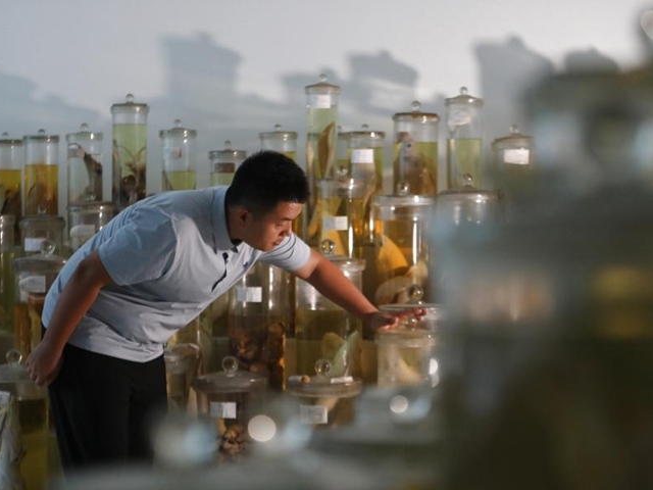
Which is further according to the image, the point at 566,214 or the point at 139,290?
the point at 139,290

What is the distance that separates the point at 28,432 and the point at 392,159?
4.88ft

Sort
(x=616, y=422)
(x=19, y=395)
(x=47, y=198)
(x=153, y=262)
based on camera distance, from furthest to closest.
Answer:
(x=47, y=198) → (x=19, y=395) → (x=153, y=262) → (x=616, y=422)

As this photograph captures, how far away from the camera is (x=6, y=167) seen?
3671 mm

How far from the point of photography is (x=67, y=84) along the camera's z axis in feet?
13.0

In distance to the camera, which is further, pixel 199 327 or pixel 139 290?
pixel 199 327

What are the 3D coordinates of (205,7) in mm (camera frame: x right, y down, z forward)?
(-425, -833, 3903)

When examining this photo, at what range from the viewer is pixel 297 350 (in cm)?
329

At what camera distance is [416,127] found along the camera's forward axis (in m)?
3.54

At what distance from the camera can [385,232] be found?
10.9 feet

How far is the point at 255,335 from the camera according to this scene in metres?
3.28

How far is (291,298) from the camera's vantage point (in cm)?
339

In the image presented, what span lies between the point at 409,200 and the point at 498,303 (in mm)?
2881

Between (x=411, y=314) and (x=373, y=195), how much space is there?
0.72 metres

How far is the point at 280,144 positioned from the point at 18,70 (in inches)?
42.3

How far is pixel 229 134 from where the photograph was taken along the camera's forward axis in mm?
3900

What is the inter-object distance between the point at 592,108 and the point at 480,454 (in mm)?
141

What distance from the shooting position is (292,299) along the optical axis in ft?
11.1

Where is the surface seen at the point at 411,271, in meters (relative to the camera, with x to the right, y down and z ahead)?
(0.25, 0.08, 3.28)

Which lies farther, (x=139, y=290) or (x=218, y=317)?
(x=218, y=317)

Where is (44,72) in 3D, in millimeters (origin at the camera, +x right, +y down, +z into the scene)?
(-1009, -615, 3967)

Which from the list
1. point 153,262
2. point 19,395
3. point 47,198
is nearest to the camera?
point 153,262

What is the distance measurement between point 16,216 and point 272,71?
3.29ft
